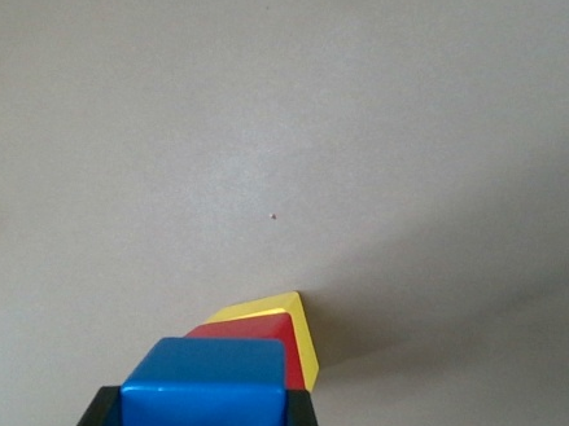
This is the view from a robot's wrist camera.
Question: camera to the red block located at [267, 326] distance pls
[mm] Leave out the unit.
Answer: 227

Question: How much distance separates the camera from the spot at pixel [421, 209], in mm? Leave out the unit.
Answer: 285

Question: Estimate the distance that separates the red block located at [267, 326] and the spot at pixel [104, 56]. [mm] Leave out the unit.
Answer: 205

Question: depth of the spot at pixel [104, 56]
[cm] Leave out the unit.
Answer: 31.4

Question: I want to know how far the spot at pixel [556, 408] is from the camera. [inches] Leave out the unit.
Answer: 10.9

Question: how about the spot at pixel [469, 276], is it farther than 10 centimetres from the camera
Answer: Yes

